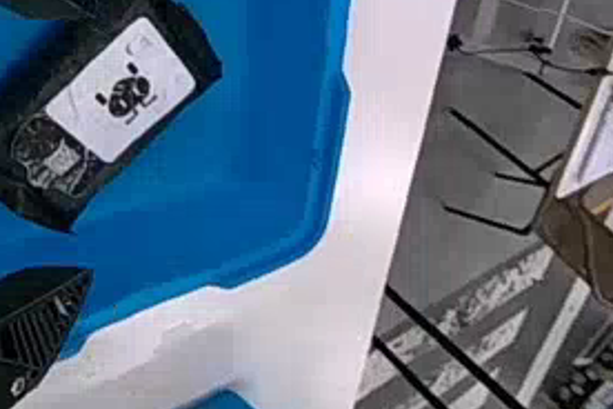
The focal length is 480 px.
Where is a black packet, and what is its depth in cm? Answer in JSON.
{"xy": [36, 150], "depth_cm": 22.0}
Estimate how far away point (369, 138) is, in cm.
43.0
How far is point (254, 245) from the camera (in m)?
0.307
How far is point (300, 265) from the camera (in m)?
0.458
